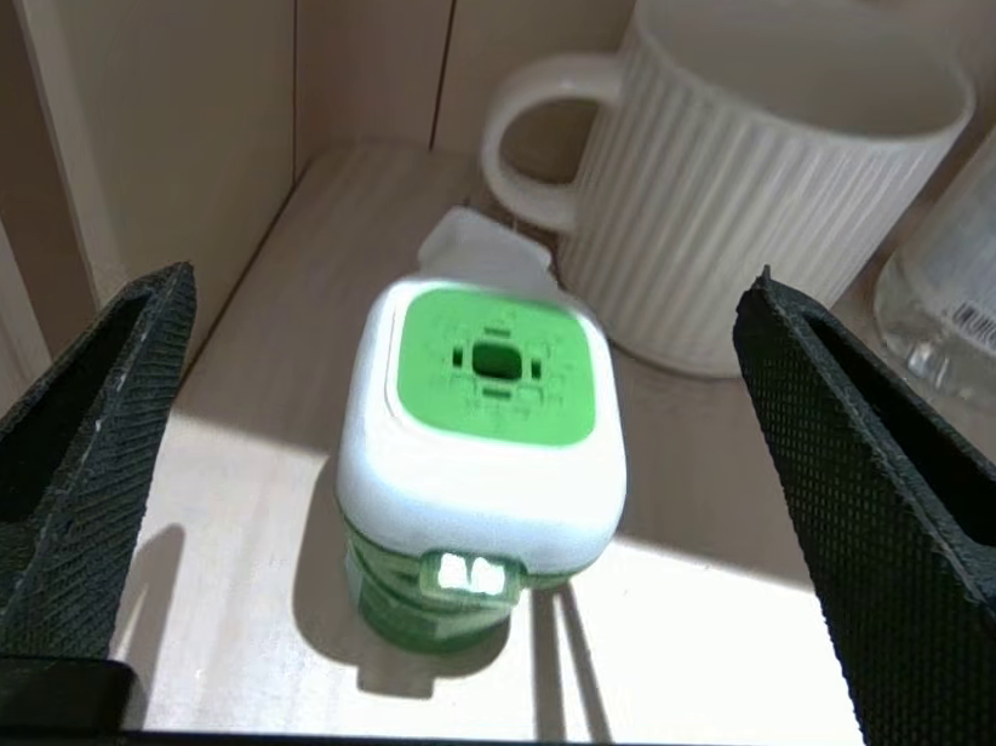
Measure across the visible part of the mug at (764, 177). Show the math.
Real span ≈ 9.7 cm
Opposite edges: (632, 14), (849, 282)
Span in the image = sqrt((849 - 632)^2 + (282 - 14)^2) = 345 px
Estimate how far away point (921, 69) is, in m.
0.222
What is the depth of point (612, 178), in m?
0.227
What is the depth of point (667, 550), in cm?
21.5
